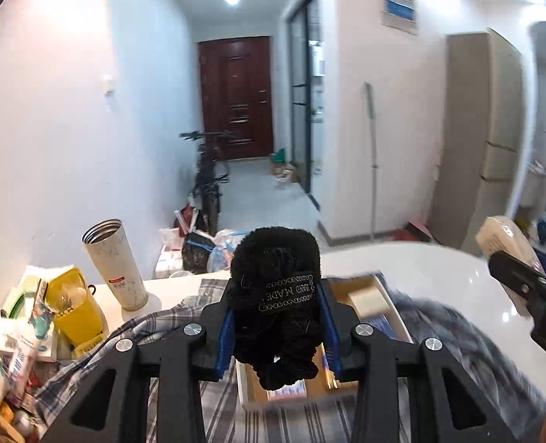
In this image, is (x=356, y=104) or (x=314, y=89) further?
(x=314, y=89)

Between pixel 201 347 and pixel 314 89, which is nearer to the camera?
pixel 201 347

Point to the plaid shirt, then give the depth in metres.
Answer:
[240,425], 0.211 metres

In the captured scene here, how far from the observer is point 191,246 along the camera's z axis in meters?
1.40

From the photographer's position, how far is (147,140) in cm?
142.9

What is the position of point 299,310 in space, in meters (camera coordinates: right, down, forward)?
(0.011, 0.038, 0.095)

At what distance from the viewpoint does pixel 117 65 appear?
86.6cm

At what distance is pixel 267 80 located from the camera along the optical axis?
3442 mm

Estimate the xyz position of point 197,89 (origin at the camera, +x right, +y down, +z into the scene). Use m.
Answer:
(-1.211, -2.097, 3.195)

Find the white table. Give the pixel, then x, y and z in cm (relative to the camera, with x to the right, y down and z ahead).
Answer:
(451, 271), at (41.8, 11.7, 42.9)

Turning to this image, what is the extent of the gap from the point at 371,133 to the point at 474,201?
90.5cm

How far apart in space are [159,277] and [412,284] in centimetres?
131.6

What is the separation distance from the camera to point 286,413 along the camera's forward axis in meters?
0.23

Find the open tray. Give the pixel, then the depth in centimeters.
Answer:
[366,302], 31.9 centimeters

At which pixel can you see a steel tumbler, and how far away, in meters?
[116, 263], 0.329 meters

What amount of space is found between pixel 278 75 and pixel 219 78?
100.3 cm

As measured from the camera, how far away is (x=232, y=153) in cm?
396.3

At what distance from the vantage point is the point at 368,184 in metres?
1.53

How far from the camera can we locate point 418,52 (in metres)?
1.10

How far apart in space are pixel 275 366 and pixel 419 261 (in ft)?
1.69

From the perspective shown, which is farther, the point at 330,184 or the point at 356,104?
the point at 330,184
